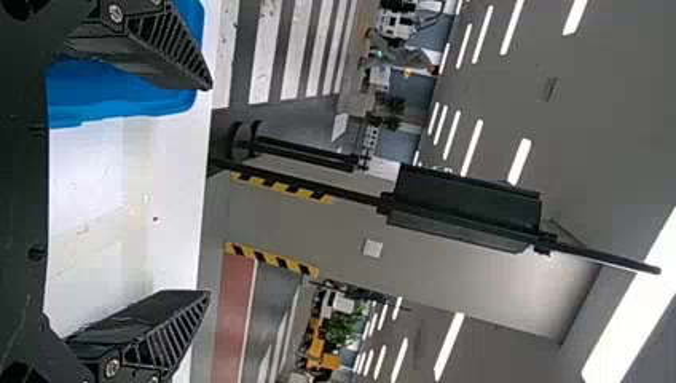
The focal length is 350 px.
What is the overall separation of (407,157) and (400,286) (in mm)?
9700

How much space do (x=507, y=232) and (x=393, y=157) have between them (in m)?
10.442

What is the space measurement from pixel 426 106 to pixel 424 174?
10.374 meters

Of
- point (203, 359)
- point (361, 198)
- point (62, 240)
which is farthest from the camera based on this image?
point (203, 359)

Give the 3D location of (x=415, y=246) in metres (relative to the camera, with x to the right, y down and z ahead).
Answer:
(0.532, 0.395, 2.395)

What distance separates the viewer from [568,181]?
2871mm

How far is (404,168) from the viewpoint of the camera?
1691 millimetres

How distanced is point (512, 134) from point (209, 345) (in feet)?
13.420

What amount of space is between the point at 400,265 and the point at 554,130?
2.163 metres

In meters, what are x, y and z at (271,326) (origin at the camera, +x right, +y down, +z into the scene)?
(-0.931, 1.909, 4.799)

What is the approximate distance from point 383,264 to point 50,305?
2224mm

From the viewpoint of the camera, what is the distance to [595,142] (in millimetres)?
2626

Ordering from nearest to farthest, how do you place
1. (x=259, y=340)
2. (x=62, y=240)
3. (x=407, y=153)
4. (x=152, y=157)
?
(x=62, y=240) → (x=152, y=157) → (x=259, y=340) → (x=407, y=153)

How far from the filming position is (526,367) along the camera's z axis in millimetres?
2771

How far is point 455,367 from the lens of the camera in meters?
4.256

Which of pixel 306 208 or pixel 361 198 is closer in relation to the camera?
pixel 361 198

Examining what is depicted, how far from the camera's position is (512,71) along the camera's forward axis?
4.888m

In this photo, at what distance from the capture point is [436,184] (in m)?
1.674

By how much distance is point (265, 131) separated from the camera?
2.942 metres

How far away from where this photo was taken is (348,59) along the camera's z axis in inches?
241.93

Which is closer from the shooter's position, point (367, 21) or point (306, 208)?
point (306, 208)

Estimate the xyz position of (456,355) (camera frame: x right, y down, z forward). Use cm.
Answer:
(148.6, 208.5, 431.7)

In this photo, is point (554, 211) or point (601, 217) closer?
point (601, 217)
